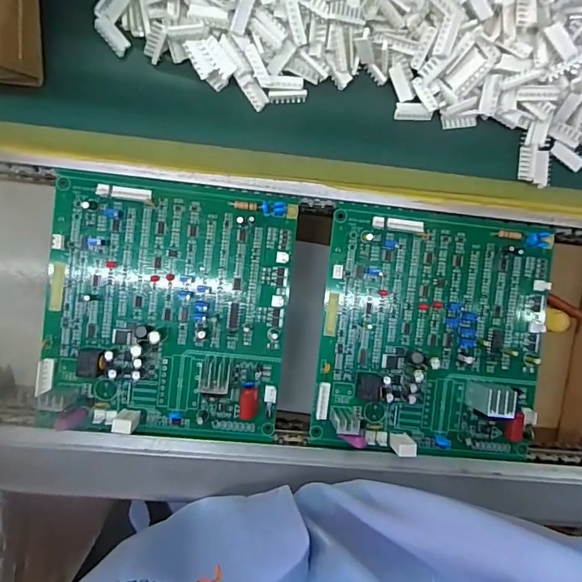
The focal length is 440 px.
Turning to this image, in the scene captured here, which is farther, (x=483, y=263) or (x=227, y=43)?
(x=483, y=263)

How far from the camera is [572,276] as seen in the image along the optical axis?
47.4cm

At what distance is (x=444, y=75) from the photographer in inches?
12.77

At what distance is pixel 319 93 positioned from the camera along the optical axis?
330 mm

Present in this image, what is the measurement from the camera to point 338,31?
303 mm

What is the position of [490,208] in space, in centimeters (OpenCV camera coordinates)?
(15.7, -6.5, 34.9)

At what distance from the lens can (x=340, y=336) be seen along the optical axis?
1.133ft

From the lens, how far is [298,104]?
330 millimetres

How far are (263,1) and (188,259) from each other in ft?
0.592

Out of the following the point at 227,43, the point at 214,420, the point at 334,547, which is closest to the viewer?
the point at 334,547

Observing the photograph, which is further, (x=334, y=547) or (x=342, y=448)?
(x=342, y=448)

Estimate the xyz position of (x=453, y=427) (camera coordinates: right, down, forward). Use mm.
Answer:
(130, 109, 355)

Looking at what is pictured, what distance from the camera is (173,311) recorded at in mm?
335

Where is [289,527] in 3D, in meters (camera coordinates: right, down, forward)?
(-0.001, 0.133, 0.249)

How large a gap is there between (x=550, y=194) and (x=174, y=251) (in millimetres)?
288

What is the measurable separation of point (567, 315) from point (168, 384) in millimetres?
400

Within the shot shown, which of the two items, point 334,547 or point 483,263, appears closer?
point 334,547

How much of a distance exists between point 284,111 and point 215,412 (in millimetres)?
235

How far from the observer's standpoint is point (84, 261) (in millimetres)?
329

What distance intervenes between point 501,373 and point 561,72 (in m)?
0.226

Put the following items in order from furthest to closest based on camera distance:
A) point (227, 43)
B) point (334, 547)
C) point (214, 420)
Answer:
point (214, 420)
point (227, 43)
point (334, 547)

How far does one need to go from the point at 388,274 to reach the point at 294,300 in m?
0.118

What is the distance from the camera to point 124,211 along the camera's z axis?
1.079 ft
